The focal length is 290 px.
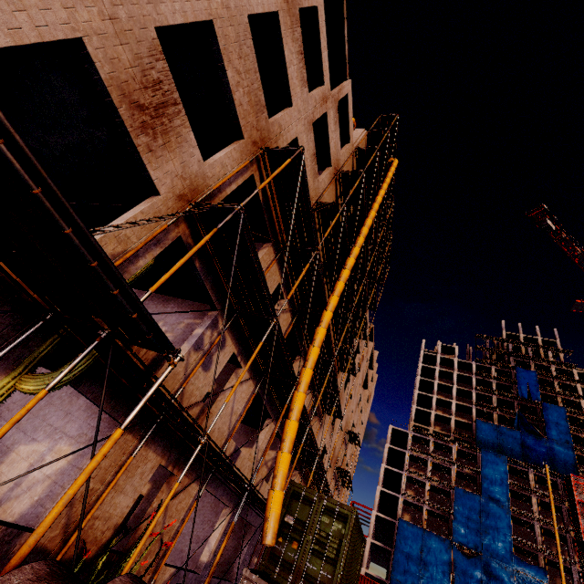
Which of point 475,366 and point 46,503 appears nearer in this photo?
point 46,503

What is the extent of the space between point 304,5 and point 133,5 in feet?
29.5

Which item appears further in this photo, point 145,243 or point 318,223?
point 318,223

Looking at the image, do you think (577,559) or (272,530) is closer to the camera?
(272,530)

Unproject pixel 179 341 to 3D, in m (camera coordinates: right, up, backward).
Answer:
(-3.65, -1.61, -9.47)

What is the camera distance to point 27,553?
8.29 ft

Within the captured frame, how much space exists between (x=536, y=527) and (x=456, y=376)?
31.2 meters

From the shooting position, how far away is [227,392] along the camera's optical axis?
1090cm

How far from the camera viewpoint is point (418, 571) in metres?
44.2

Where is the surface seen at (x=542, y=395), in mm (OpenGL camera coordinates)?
(56455, -23343, -65812)

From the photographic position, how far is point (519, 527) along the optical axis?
4994cm

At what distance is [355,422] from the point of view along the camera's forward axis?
40625 mm

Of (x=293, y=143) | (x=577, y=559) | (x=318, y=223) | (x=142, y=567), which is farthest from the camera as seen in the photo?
(x=577, y=559)

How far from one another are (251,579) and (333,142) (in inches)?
733

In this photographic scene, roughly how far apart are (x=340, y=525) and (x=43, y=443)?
9.03 m

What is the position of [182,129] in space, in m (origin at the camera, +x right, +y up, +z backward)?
(-2.72, 4.06, -7.27)

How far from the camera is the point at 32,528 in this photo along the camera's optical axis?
577 cm

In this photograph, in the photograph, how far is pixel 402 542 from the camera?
4684 centimetres

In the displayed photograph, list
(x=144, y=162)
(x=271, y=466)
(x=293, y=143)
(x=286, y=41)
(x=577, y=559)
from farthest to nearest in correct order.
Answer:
(x=577, y=559)
(x=271, y=466)
(x=293, y=143)
(x=286, y=41)
(x=144, y=162)

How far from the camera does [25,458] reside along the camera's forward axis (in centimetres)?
741

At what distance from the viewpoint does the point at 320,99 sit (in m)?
14.4

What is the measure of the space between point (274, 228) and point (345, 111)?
11.7m

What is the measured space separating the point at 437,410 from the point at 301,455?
6297cm
